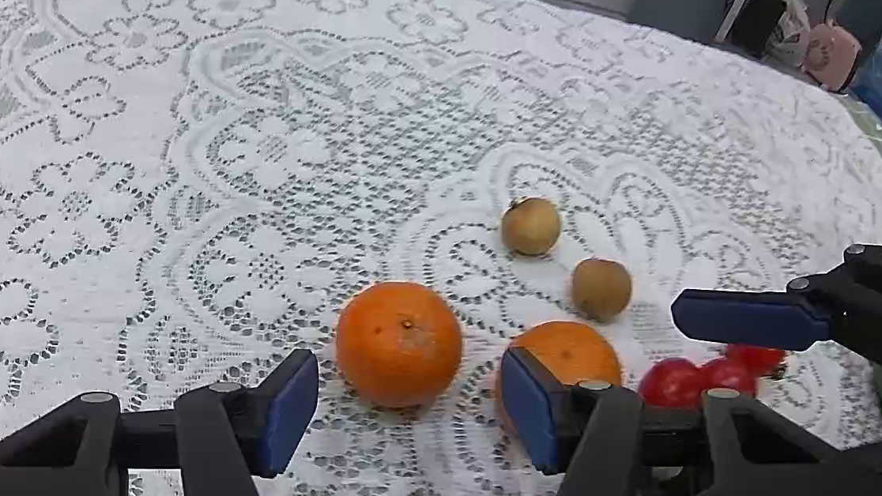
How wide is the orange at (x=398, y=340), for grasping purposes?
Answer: Around 4.2cm across.
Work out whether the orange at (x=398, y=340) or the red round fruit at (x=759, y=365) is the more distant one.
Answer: The red round fruit is further away.
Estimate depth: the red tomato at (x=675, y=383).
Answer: Depth: 20.7cm.
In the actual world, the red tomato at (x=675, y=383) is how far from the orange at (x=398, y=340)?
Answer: Roughly 11.2cm.
